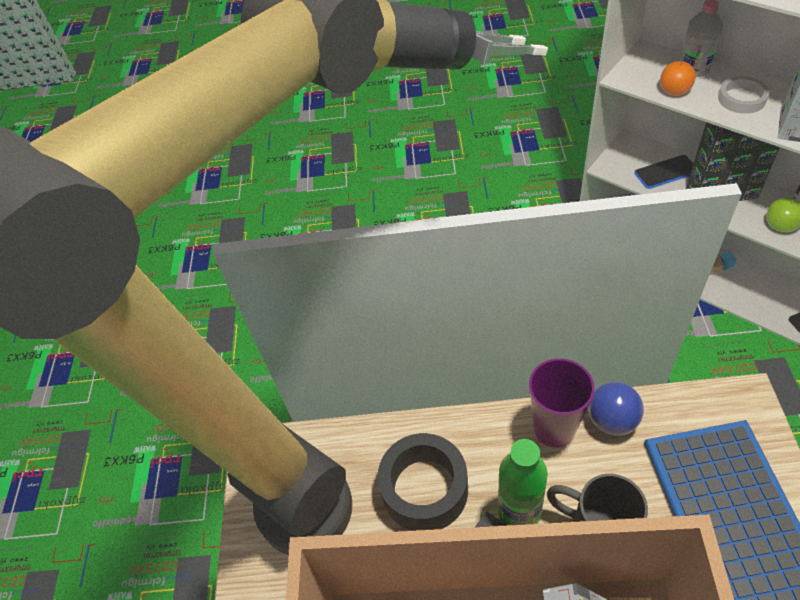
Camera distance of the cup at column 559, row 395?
895 millimeters
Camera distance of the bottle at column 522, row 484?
737 millimeters
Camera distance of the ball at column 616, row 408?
852 millimeters
